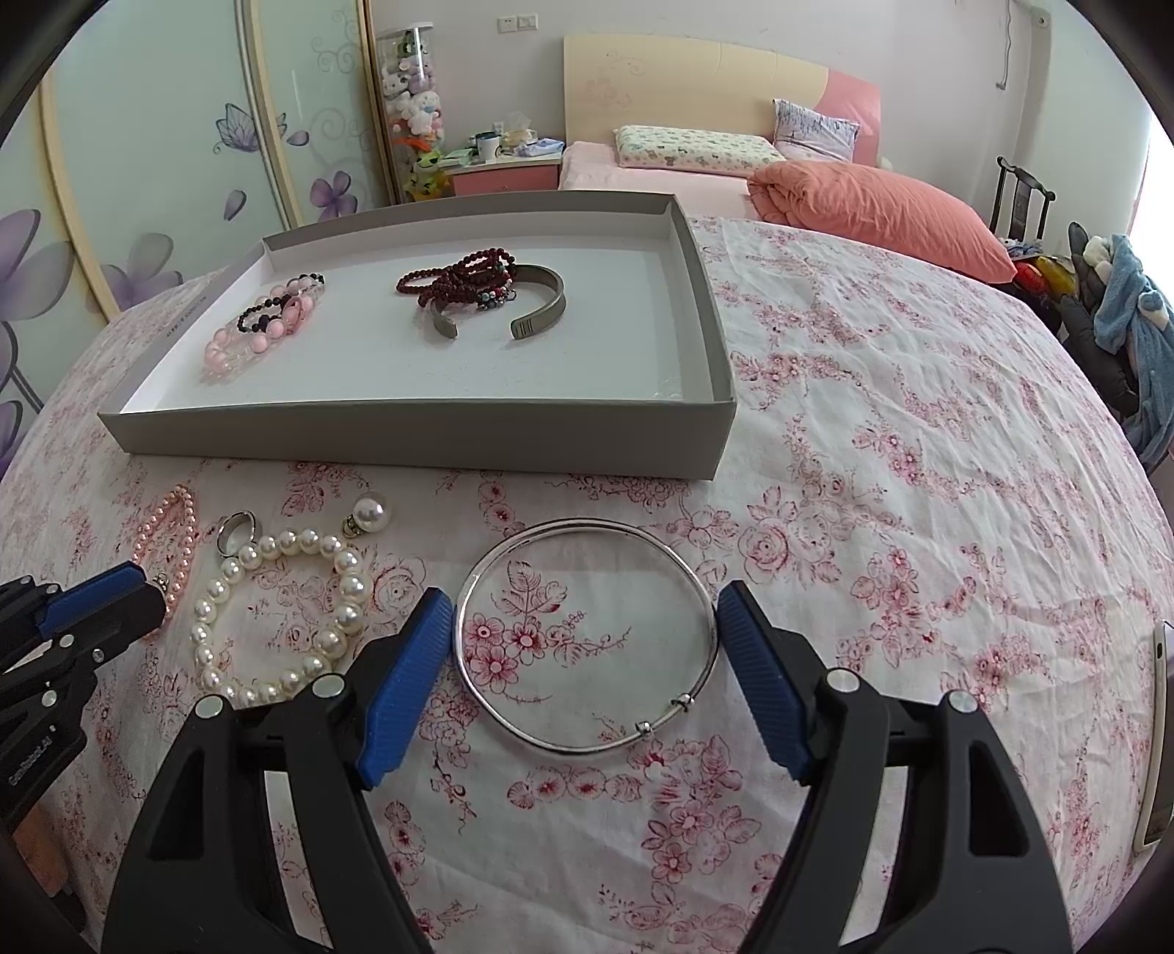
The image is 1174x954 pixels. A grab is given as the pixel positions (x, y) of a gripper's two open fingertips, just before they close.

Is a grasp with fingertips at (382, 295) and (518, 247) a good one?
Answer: No

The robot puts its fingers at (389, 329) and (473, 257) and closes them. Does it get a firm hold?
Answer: No

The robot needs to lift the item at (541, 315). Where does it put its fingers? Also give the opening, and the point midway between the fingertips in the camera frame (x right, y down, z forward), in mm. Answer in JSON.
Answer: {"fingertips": [[411, 320], [583, 288]], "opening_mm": 88, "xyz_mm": [-44, -86, 210]}

